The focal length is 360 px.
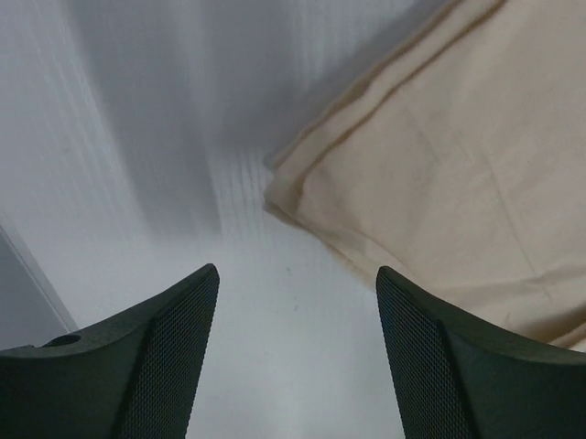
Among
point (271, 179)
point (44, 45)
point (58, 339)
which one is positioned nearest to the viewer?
point (58, 339)

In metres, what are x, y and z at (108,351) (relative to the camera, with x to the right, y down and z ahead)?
(-0.034, 0.023, 0.063)

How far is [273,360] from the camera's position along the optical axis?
23.4 cm

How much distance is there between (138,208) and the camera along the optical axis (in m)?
0.150

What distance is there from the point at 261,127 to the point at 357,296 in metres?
0.112

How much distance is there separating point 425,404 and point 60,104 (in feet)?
0.478

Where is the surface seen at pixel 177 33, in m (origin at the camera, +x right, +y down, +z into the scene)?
(-0.038, -0.059, 0.110)

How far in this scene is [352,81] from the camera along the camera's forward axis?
124mm

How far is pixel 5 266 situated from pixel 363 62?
0.181 m

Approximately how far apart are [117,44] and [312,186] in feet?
0.276

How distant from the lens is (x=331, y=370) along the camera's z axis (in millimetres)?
250

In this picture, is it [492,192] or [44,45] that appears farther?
[492,192]

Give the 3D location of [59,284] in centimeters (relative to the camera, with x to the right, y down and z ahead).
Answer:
(-11.8, 3.1, 17.4)

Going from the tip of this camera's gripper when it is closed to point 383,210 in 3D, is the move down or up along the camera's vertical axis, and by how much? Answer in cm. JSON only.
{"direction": "up", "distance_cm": 2.6}

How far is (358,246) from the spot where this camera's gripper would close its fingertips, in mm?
40

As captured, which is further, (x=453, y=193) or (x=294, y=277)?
(x=294, y=277)

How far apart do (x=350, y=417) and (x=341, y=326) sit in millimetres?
137

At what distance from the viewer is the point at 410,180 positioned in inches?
5.98

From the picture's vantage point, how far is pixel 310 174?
0.478 feet

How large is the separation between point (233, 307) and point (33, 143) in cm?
11.9

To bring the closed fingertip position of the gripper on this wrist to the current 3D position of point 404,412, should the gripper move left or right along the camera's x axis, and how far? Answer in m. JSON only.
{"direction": "right", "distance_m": 0.033}

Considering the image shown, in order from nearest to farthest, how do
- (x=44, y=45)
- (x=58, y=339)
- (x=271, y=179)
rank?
(x=58, y=339) < (x=44, y=45) < (x=271, y=179)

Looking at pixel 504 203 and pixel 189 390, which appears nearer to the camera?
pixel 189 390

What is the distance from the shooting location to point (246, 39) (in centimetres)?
11.3

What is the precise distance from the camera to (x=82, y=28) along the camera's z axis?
0.350 feet

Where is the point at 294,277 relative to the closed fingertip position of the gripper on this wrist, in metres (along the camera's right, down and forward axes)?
(-0.001, 0.008, 0.036)

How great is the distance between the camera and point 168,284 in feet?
0.592
